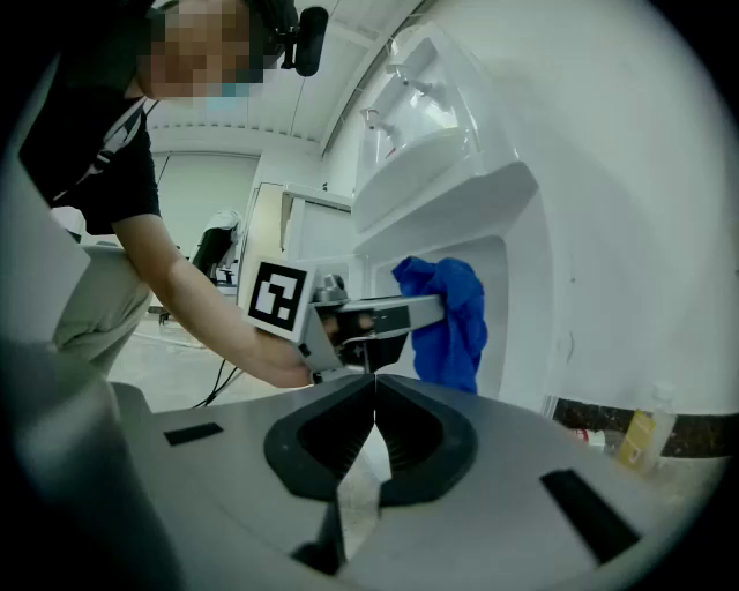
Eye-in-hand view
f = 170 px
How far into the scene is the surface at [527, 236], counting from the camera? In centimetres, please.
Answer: 10.4 centimetres or so.
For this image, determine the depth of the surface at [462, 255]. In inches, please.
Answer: Looks like 7.1 inches.
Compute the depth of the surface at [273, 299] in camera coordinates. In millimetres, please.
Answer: Depth: 138 millimetres.
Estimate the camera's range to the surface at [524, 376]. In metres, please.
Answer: Depth: 0.099 metres.
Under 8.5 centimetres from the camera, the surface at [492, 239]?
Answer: no
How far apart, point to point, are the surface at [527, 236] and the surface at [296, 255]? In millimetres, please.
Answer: ~775 millimetres
